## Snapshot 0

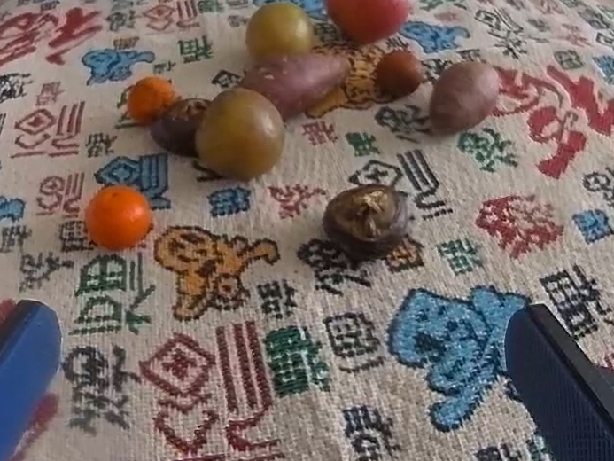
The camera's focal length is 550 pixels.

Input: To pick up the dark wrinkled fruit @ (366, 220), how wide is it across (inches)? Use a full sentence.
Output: Width-wise, the dark wrinkled fruit @ (366, 220) comes in at 1.6 in.
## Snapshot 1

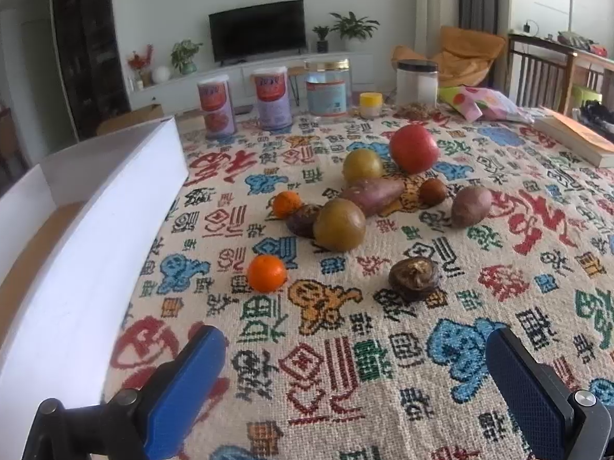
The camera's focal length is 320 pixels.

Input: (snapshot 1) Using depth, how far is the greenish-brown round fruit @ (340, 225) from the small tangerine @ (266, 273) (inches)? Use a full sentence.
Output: The straight-line distance between the greenish-brown round fruit @ (340, 225) and the small tangerine @ (266, 273) is 2.9 in.
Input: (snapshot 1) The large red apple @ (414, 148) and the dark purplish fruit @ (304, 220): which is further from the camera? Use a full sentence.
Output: When the large red apple @ (414, 148) and the dark purplish fruit @ (304, 220) are compared by camera distance, the farther is the large red apple.
